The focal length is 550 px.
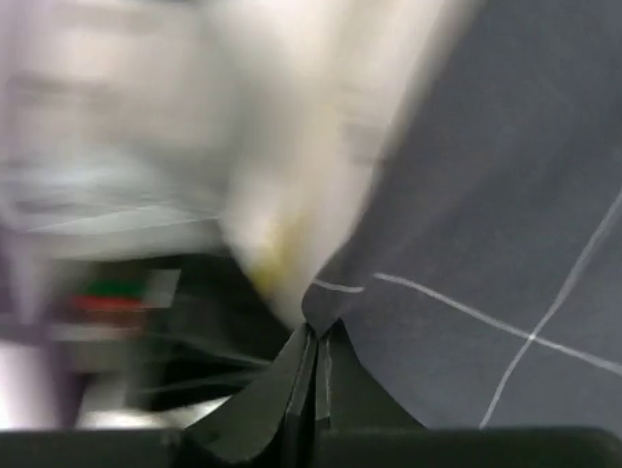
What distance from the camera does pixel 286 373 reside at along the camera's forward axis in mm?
102

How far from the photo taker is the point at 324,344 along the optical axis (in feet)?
0.393

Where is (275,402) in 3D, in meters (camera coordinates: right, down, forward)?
(-0.006, 0.027, 0.088)

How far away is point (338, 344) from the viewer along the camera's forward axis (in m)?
0.120

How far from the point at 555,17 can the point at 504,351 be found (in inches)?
4.67

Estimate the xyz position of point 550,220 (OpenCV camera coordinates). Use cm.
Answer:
(8.7, -0.5, 19.2)

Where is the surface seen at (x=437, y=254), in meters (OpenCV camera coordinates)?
(0.047, 0.008, 0.199)

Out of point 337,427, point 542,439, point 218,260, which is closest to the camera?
point 542,439

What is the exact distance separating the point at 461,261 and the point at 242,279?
0.262 feet

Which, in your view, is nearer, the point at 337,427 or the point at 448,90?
the point at 337,427

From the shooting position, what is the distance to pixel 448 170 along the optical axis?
0.629 feet

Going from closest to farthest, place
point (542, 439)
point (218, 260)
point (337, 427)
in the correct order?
point (542, 439)
point (337, 427)
point (218, 260)

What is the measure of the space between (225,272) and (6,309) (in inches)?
2.40

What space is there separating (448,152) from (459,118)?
1.2 cm

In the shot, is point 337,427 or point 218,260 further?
point 218,260

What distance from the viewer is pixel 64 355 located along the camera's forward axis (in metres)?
0.156

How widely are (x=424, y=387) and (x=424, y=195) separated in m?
0.071

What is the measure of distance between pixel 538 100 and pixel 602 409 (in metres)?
0.117

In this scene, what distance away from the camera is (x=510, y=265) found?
0.196 metres

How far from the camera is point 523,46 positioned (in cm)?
18.4

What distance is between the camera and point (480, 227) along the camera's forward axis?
0.639 ft

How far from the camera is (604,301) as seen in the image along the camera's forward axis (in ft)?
0.631

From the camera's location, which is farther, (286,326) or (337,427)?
(286,326)
